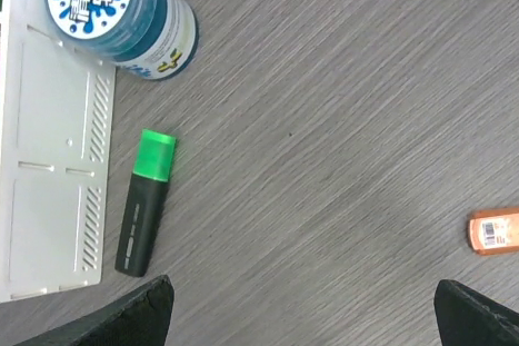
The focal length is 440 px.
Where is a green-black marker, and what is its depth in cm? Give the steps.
Position in the image: (142, 210)
Edge pixels: (126, 274), (162, 134)
Size in pixels = √((162 - 126)² + (274 - 134)²) = 145 px
Actual size ≈ 10.3 cm
Depth = focal length · actual size / size in pixels = 440 · 10.3 / 145 = 31.3 cm
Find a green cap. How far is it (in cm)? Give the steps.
Position in the image: (155, 158)
Edge pixels: (150, 178), (160, 134)
Size in pixels = √((160 - 150)² + (178 - 134)²) = 45 px
Actual size ≈ 3.2 cm
Depth = focal length · actual size / size in pixels = 440 · 3.2 / 45 = 31.3 cm
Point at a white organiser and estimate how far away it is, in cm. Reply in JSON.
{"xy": [48, 160], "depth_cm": 27.6}
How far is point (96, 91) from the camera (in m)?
0.31
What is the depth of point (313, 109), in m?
0.29
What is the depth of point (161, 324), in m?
0.14
